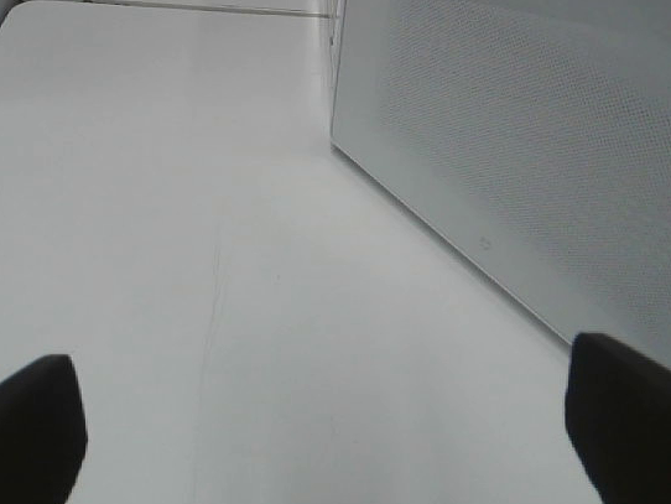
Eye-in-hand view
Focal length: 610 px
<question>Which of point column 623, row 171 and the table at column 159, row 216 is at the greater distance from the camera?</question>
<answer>the table at column 159, row 216</answer>
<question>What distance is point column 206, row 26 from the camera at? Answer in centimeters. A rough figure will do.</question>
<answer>68 cm</answer>
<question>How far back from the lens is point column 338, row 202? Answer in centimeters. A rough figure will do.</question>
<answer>51 cm</answer>
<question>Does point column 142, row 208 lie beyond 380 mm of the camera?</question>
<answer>yes</answer>
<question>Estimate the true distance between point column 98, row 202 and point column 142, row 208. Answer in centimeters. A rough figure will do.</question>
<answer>4 cm</answer>
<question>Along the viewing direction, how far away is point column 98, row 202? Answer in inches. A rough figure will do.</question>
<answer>19 in</answer>
